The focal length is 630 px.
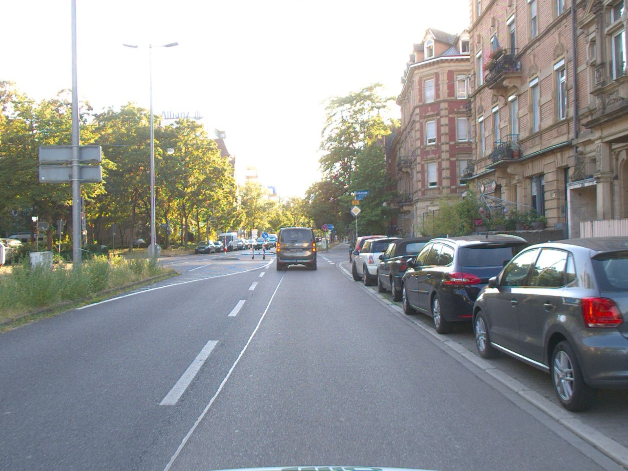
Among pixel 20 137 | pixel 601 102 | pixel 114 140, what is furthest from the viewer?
pixel 114 140

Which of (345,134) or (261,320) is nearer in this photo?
(261,320)

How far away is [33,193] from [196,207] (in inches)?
1373

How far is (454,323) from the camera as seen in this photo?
32.5 ft

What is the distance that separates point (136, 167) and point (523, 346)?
57351 millimetres

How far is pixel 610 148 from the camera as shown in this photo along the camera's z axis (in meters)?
18.7

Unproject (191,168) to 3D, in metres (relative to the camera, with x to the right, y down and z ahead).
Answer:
(-13.27, -6.87, 68.33)

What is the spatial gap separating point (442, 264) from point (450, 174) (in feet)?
149

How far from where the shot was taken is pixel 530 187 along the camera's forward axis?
1134 inches

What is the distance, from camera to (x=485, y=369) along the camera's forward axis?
761cm

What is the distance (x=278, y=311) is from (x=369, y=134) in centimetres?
6294

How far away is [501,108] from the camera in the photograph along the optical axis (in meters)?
32.0

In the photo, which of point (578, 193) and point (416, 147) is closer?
point (578, 193)

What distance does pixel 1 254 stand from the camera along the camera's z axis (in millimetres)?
37721

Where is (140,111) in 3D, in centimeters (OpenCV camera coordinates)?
(-1823, -1239, 6611)

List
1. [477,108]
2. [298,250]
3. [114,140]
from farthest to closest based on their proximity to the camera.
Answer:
[114,140], [477,108], [298,250]

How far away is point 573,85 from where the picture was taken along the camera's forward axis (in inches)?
913

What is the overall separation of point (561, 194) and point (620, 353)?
21.2 metres

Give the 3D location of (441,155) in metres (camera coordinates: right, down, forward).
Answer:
(10.91, -6.53, 54.56)

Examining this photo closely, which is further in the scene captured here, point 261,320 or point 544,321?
point 261,320

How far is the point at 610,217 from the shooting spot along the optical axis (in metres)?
18.6

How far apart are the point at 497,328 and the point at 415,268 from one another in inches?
186

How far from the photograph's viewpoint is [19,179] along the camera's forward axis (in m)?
44.2
